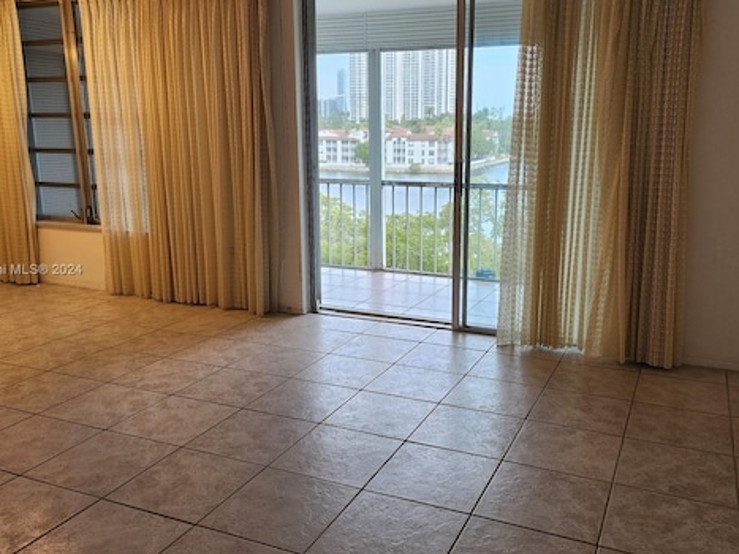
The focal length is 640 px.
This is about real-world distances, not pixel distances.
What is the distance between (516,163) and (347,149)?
3.00 metres

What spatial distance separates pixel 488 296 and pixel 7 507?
11.0 feet

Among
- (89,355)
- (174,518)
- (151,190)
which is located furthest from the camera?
(151,190)

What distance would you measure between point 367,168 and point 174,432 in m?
4.03

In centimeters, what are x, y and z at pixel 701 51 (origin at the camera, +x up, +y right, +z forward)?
(116, 171, 326)

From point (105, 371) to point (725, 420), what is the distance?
10.6 ft

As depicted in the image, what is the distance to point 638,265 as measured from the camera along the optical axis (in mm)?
3557

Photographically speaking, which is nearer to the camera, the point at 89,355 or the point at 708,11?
the point at 708,11

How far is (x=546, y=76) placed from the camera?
3558 mm

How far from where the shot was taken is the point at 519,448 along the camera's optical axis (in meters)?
2.73

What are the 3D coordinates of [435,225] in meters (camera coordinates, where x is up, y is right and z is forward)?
(0.50, 0.65, 6.29)

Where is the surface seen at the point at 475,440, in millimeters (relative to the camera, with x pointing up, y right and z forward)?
(-714, 464, 2807)

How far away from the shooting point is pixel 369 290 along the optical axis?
5.60 m

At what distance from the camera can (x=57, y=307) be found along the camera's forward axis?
501 centimetres

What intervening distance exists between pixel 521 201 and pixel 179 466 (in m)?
2.33

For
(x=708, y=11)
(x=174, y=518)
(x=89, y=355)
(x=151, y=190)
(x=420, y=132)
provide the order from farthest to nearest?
(x=420, y=132), (x=151, y=190), (x=89, y=355), (x=708, y=11), (x=174, y=518)

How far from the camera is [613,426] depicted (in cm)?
291

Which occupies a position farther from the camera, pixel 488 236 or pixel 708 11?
pixel 488 236

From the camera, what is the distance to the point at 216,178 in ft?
15.2

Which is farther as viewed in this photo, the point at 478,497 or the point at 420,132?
the point at 420,132

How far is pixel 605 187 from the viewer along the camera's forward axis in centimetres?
349

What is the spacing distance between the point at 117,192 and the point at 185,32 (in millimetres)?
1353

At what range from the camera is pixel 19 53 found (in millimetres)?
5277
